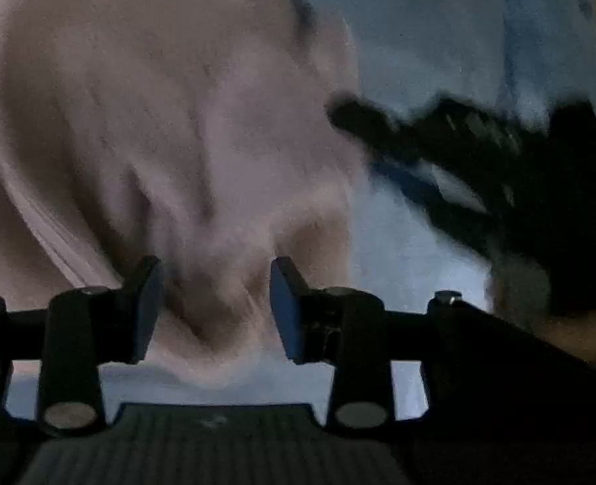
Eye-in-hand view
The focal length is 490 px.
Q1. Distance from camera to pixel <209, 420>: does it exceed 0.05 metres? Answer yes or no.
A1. yes

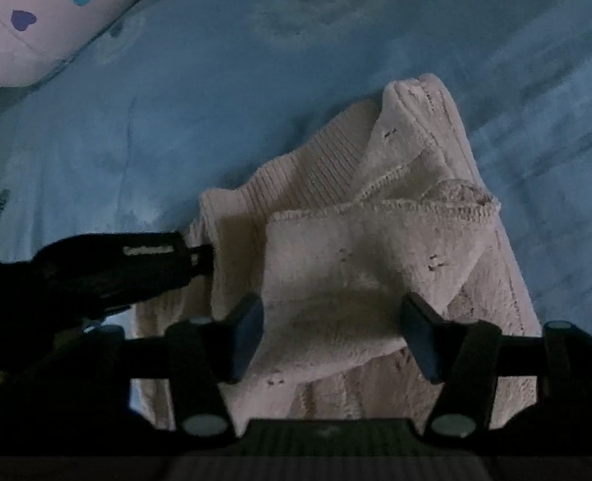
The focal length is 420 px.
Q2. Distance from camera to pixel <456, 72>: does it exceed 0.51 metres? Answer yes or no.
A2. no

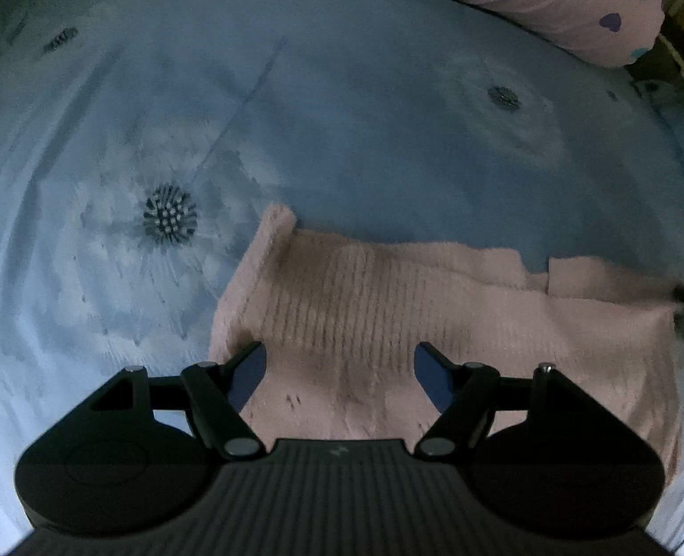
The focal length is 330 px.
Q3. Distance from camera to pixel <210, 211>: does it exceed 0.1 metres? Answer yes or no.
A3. yes

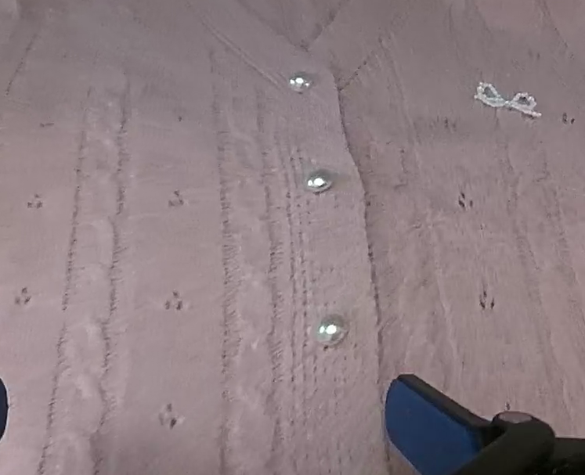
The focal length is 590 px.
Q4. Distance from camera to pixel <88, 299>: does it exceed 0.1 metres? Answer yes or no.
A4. yes

